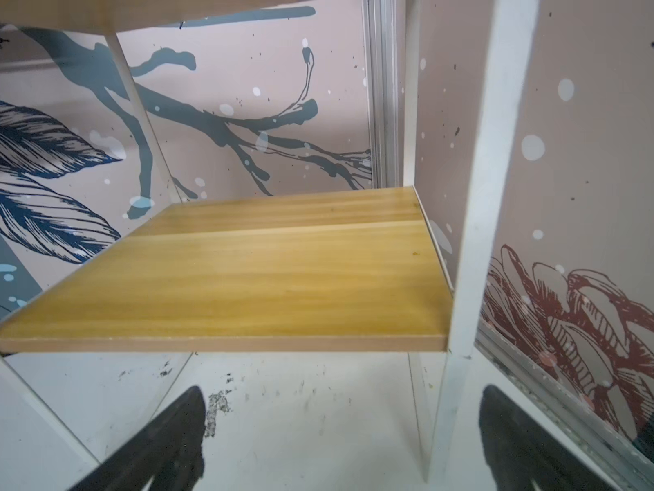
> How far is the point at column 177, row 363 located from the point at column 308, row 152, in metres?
0.353 m
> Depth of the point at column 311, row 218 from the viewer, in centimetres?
26.6 cm
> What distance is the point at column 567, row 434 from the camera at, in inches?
8.9 in
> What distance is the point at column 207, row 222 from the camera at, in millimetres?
291 mm
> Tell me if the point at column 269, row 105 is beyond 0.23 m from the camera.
yep
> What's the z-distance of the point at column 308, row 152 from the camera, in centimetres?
48.4 cm
